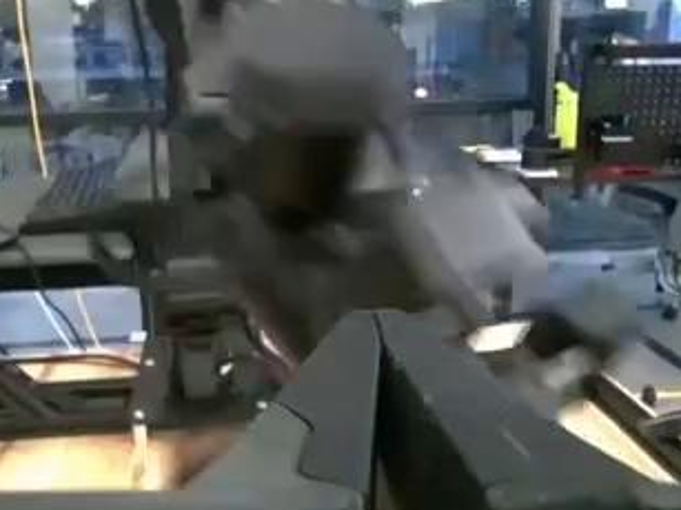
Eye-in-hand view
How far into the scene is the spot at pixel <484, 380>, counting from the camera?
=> 8.2 centimeters, roughly.
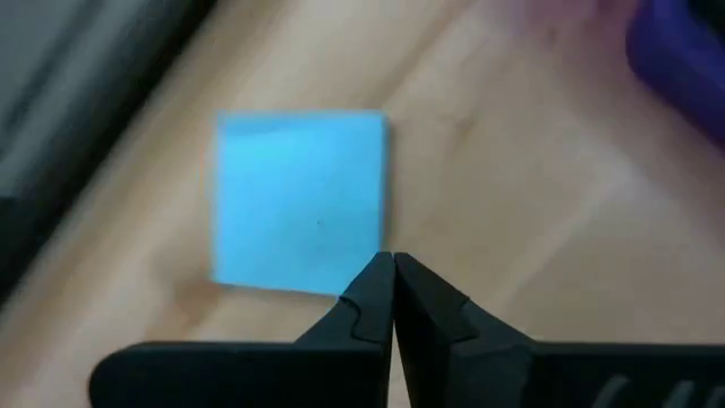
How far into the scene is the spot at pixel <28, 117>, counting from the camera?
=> 19.6 centimeters, roughly.
